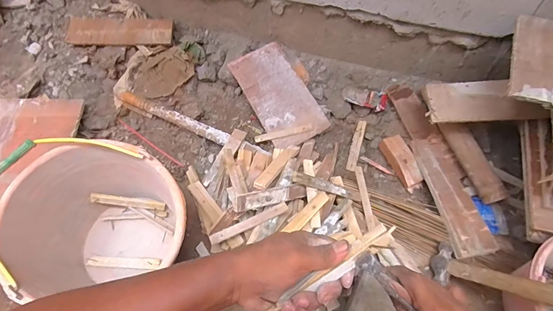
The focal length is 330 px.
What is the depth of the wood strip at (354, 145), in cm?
89.0
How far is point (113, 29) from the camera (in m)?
1.00
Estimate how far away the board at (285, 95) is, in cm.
92.8
